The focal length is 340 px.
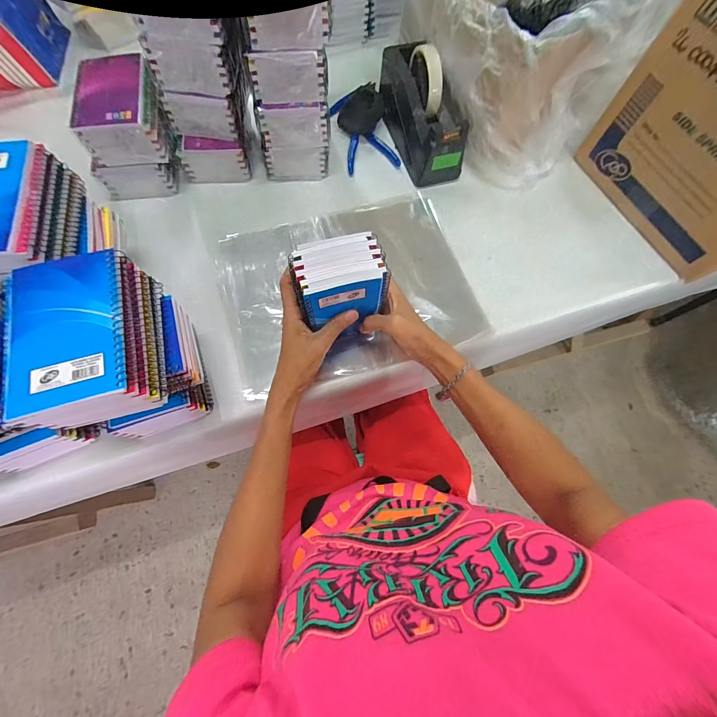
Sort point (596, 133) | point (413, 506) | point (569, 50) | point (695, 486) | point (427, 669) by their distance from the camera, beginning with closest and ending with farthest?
point (427, 669) → point (413, 506) → point (569, 50) → point (596, 133) → point (695, 486)

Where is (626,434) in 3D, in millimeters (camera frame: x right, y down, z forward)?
(938, 265, 1178)

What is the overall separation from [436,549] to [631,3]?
2.139 ft

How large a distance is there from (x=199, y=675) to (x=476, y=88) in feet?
2.267

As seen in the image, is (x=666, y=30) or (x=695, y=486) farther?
(x=695, y=486)

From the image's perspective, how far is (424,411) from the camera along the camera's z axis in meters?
0.624

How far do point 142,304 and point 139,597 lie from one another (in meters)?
1.082

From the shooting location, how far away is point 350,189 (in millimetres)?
538

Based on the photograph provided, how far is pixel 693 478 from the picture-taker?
1.127 m

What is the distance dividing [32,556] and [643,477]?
74.95 inches

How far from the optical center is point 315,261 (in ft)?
1.130

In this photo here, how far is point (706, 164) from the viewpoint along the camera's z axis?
41.4cm

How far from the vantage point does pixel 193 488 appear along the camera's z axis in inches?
43.26

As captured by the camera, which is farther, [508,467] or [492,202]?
[492,202]

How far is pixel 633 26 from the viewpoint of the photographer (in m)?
0.410

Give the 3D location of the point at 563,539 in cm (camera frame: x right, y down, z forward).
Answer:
(14.5, 12.8, 23.8)

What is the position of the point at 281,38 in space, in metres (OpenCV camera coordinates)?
(-0.086, -0.356, 0.374)

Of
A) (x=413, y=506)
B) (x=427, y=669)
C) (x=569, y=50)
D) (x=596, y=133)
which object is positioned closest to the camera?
(x=427, y=669)

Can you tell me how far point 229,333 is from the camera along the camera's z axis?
448 mm

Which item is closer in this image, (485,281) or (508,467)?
(508,467)

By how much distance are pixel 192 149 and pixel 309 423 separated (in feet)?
1.398

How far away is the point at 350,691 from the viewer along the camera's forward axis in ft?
0.561

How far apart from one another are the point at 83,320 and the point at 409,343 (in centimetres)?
30.5
